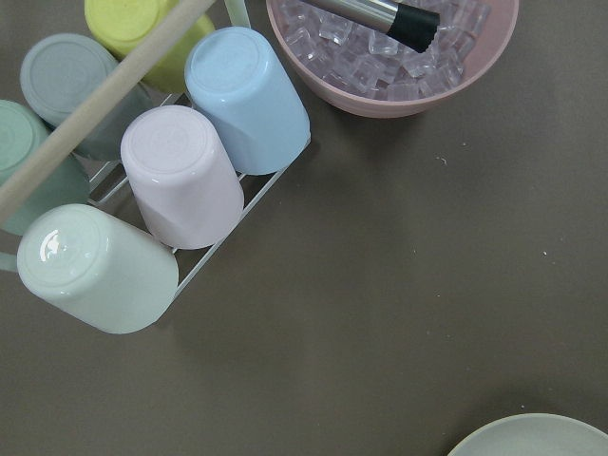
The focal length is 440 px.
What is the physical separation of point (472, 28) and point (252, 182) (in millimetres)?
238

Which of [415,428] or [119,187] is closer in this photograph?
[415,428]

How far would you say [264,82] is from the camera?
0.865ft

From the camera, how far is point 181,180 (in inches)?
10.00

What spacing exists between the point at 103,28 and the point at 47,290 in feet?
0.539

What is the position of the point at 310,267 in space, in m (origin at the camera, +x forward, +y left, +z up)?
(0.404, -0.005, -0.034)

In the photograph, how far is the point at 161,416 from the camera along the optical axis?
382 mm

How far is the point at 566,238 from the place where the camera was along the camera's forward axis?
16.01 inches

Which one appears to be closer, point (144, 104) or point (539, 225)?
point (144, 104)

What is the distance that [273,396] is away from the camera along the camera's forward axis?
0.384 m

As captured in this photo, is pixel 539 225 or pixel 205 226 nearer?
pixel 205 226

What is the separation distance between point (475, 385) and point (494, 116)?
0.252 metres

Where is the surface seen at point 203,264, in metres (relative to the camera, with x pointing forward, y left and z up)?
(0.405, 0.092, -0.031)

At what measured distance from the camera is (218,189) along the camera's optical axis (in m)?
0.280

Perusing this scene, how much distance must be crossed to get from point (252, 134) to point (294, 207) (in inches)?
5.30

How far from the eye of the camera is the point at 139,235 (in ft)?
0.937

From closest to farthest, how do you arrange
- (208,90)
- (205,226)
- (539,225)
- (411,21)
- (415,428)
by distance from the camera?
1. (208,90)
2. (205,226)
3. (411,21)
4. (415,428)
5. (539,225)

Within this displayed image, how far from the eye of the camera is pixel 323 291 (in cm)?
40.0

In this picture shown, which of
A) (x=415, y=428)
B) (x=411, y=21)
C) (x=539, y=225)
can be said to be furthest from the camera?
(x=539, y=225)

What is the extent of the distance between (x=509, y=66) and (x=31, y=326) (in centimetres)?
51.4

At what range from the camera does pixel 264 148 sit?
30.4cm

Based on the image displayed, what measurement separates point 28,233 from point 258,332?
205 millimetres

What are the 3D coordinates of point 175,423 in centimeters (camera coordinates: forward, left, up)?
(38.1, 11.1, -16.6)
